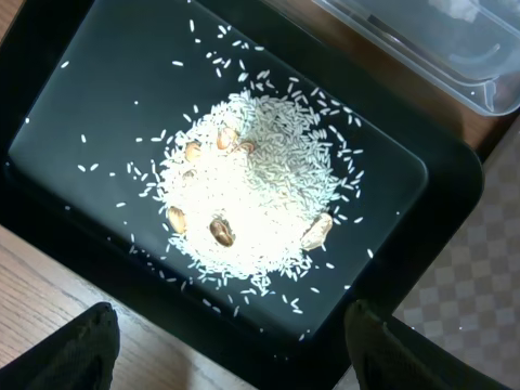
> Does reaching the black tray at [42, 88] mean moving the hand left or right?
It's left for the black tray at [42, 88].
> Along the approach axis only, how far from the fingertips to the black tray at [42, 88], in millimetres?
About 167 millimetres along the axis.
